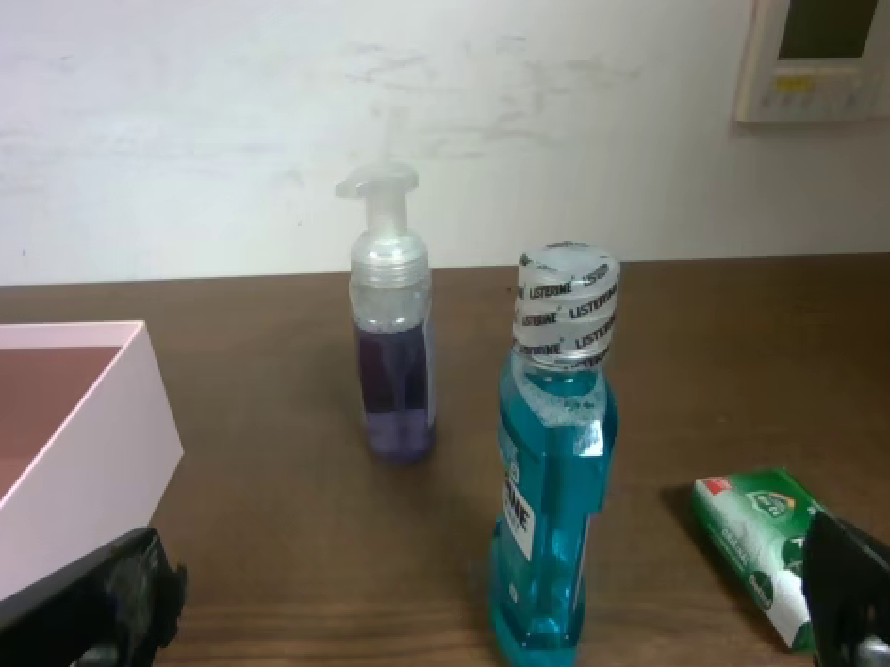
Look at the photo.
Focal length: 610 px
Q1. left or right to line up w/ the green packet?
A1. right

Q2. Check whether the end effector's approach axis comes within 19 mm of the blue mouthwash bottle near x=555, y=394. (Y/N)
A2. N

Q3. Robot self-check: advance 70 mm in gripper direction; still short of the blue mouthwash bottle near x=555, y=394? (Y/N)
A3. Y

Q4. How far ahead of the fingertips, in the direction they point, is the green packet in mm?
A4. 162

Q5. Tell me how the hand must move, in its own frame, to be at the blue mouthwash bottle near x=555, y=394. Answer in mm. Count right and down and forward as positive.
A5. 29, 24, 94

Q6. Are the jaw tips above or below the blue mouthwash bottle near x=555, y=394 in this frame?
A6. below

